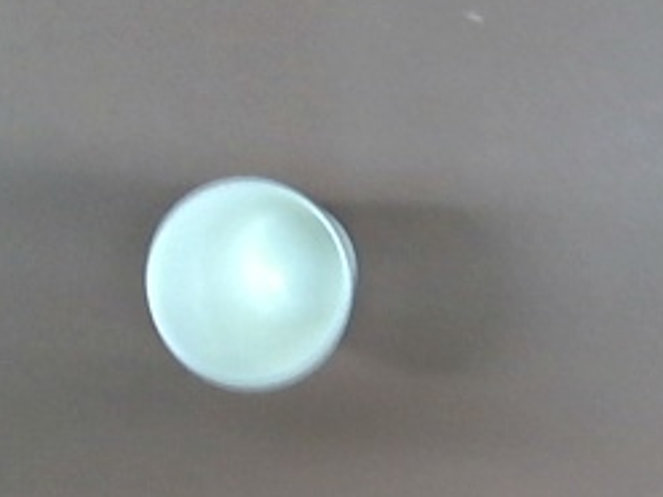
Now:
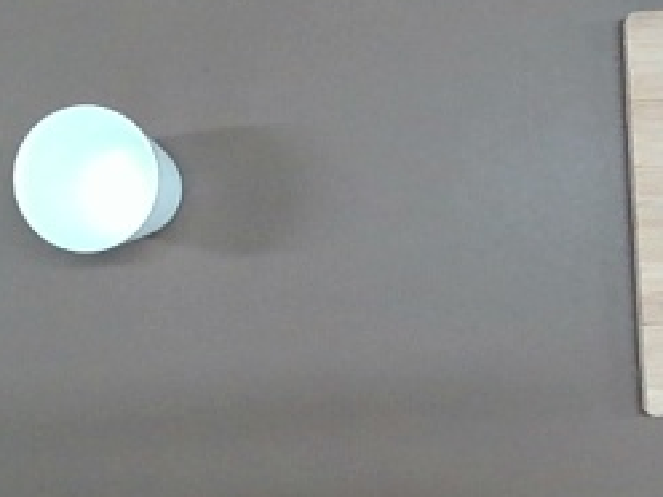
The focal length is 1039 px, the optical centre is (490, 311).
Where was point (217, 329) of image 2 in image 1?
[369, 464]
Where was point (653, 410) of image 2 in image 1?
out of view
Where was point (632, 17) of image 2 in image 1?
out of view
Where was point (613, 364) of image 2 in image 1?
out of view
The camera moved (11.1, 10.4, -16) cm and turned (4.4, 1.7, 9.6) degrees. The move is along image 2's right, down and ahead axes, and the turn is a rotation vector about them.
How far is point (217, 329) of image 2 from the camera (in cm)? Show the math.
Same point in image 1: (369, 464)
Lens distortion: small
Without the rotation = (369, 464) rotated by (-4.4, -1.7, -9.6) degrees = (370, 568)
Shift in y = 568 − 329 = 239 px
Pixels from centre = 568 − 311 = 257 px
Depth = (focal length × move down − pixels from centre × move ahead) / shift = (1039 × 10.4 − 257 × (-16)) / 239 = (10805.6 − (-4112)) / 239 = 14917.6 / 239 = 62.4 cm
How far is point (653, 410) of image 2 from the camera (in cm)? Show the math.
Same point in image 1: out of view, so can't triangulate
Depth by eye ≈ 61.8 cm
